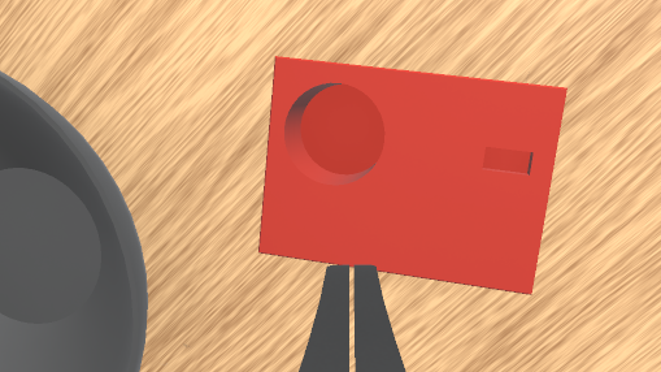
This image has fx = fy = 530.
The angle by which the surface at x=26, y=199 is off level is 0°.
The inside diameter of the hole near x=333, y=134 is 3 cm.
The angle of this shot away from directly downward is 14°.
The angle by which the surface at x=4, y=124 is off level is 42°.
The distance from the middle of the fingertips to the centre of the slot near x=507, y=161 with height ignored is 5 cm.
